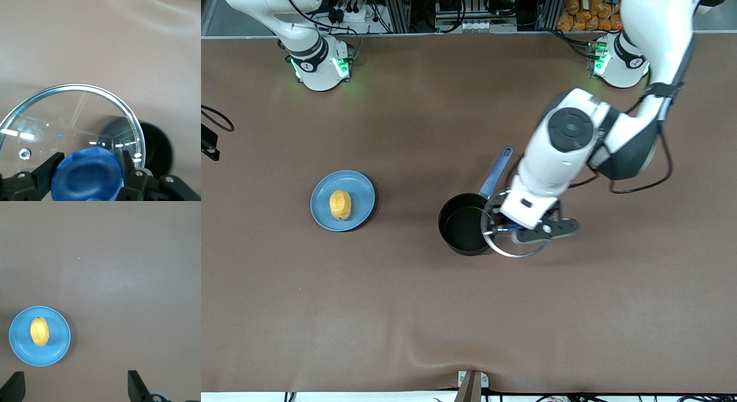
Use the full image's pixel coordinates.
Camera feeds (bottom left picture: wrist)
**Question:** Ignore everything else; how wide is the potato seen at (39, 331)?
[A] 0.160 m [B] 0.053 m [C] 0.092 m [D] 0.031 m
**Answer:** [B]

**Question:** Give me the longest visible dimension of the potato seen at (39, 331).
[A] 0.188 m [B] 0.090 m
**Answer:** [B]

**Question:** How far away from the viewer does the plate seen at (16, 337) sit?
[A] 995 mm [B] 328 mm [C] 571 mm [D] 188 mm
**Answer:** [C]

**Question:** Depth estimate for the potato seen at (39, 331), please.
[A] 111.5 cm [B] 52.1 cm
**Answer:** [B]

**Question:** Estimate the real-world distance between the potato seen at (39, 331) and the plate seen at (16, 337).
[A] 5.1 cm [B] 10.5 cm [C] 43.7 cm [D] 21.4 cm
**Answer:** [B]

